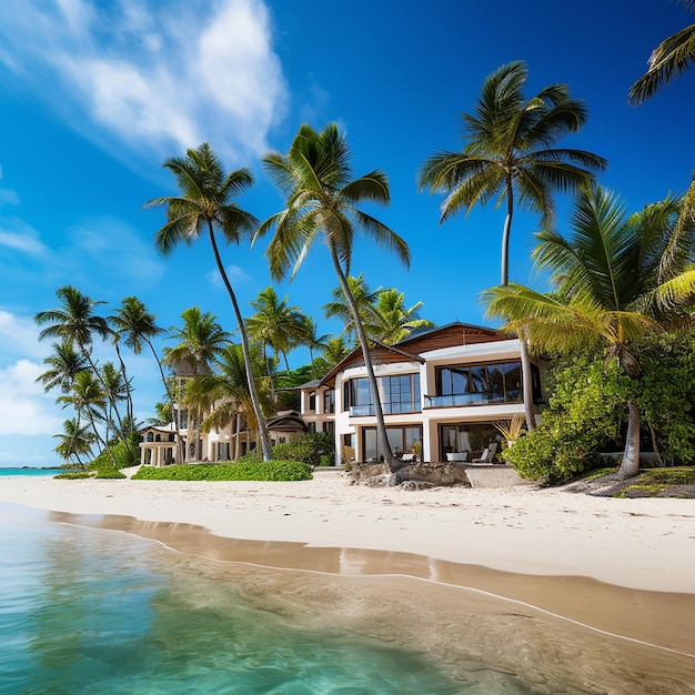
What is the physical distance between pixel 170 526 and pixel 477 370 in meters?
15.3

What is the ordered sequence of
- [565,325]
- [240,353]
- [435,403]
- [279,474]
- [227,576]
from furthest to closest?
[240,353]
[435,403]
[279,474]
[565,325]
[227,576]

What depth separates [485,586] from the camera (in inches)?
204

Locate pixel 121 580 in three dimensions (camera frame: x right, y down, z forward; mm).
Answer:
(-2637, 2714, 6152)

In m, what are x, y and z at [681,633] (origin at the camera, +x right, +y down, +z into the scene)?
(2.37, 2.03, 3.75)

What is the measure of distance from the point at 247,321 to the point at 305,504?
2275cm

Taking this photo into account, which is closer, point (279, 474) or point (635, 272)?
point (635, 272)

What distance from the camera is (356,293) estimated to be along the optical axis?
36.1 meters

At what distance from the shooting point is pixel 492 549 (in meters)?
6.73

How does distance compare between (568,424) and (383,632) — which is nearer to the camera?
(383,632)

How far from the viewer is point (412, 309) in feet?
129

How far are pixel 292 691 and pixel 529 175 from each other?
1643cm

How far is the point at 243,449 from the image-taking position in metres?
39.1

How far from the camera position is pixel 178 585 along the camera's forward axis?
5840 millimetres

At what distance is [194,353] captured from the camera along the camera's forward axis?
114 feet

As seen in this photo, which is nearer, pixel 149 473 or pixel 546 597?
pixel 546 597

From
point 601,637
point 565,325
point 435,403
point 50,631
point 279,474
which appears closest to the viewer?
point 601,637

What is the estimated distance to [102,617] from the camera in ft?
15.9

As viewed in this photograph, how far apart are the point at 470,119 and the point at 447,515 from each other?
13.0 meters

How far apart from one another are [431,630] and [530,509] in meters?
6.25

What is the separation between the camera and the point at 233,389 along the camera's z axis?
26891 millimetres

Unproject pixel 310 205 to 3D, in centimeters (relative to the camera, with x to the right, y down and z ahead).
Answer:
(-124, -471, 1753)

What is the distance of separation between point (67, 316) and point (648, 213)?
3492 centimetres
